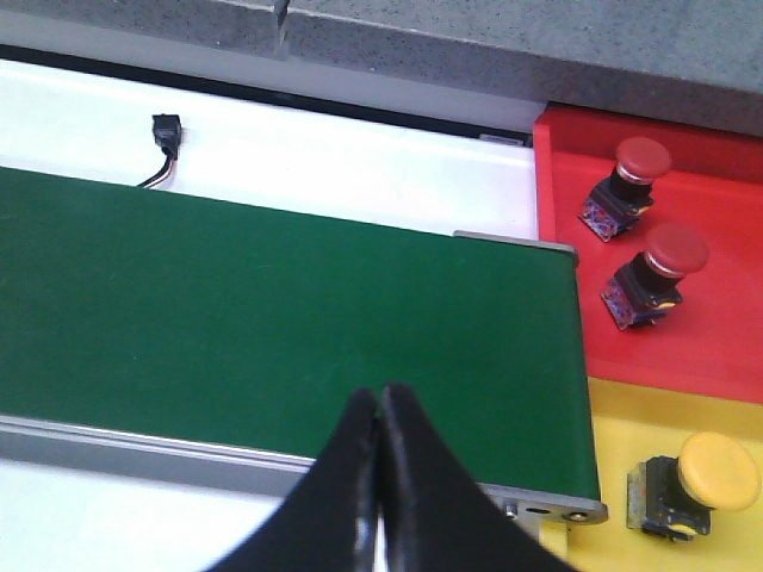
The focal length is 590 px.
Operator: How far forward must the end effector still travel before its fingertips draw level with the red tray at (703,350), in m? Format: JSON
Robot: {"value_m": 0.268}
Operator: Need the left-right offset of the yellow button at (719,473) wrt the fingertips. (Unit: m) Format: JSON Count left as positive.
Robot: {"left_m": -0.158}
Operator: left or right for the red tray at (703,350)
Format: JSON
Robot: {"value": "right"}
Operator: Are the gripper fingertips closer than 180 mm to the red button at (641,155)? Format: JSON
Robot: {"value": false}
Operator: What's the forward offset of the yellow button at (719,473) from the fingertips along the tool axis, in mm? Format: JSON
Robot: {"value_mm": 132}
